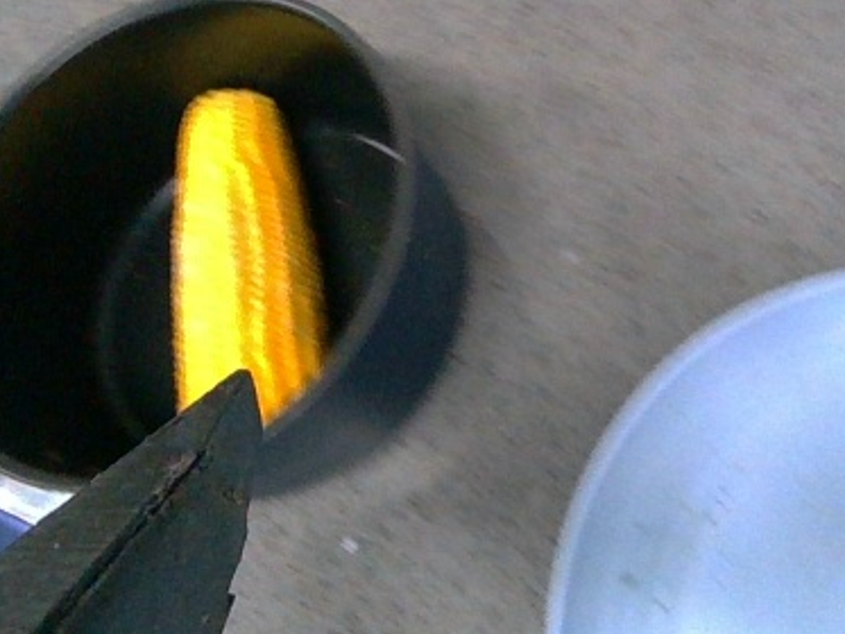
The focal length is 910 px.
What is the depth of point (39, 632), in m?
0.064
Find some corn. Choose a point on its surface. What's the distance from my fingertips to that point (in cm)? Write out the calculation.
Where the fingertips would meet: pixel (606, 394), depth: about 10.0 cm
Corn: pixel (245, 261), depth: about 30.9 cm
Ahead = object depth - fingertip depth = 30.9 - 10.0 = 20.9 cm
Right of the fingertips: about -10.7 cm
Down from the fingertips: about 0.1 cm
Total distance = sqrt(ahead^2 + right^2 + down^2) = sqrt(20.9^2 + (-10.7)^2 + 0.1^2) = 23.5 cm
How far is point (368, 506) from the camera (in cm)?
31.4
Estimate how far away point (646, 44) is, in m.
0.370
